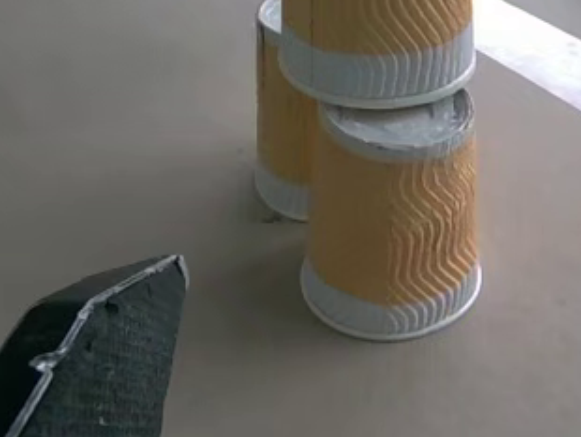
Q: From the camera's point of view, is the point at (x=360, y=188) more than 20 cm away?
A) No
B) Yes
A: B
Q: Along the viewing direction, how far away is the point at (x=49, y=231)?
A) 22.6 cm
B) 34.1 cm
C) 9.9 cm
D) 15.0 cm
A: B
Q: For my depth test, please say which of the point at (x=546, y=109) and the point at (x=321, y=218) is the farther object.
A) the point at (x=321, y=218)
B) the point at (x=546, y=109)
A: B
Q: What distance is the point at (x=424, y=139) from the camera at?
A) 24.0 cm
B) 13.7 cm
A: A
